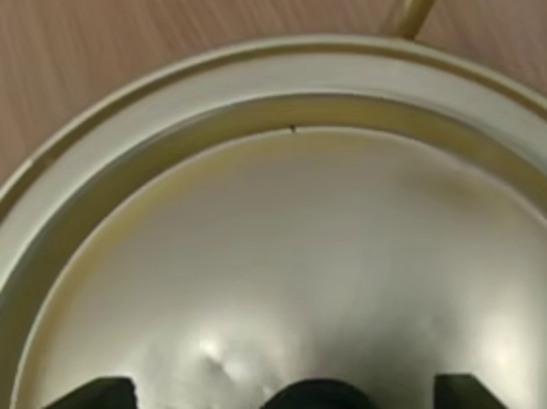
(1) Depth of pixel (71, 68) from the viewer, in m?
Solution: Roughly 0.244 meters.
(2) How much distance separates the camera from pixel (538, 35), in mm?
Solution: Roughly 218 millimeters.
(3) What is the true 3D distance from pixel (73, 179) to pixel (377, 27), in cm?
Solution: Roughly 10.6 centimeters.
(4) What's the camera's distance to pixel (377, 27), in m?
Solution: Roughly 0.228 meters.
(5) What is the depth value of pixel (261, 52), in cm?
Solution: Roughly 16.5 centimeters.
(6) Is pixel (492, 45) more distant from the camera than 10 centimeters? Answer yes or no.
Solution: Yes.
